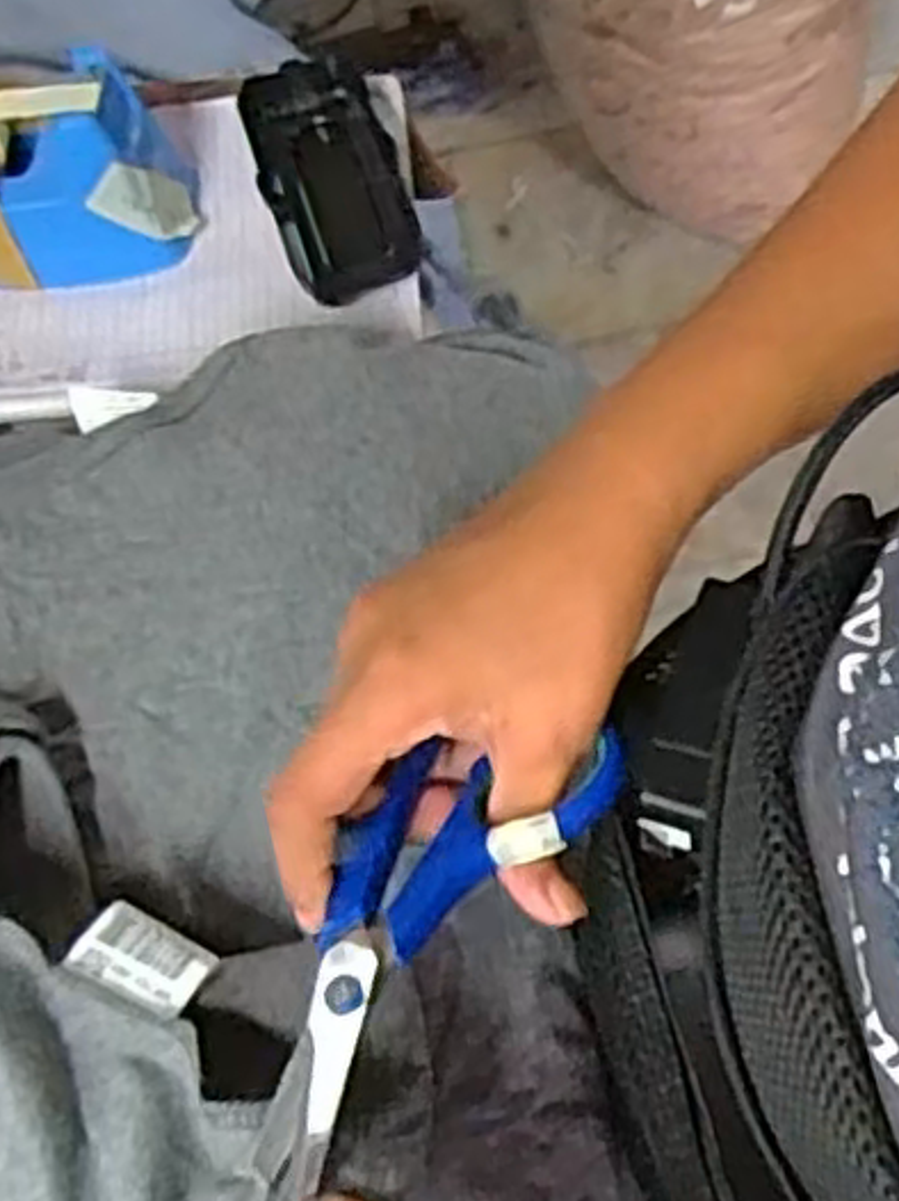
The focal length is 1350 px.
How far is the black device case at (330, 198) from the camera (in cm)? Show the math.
Edges: (285, 62), (380, 291)
True size ≈ 10.1 cm
Apparent size = √((380 − 285)² + (291 − 62)²) = 248 px
Depth = focal length × true size ÷ apparent size = 1350 × 10.1 ÷ 248 = 55.0 cm
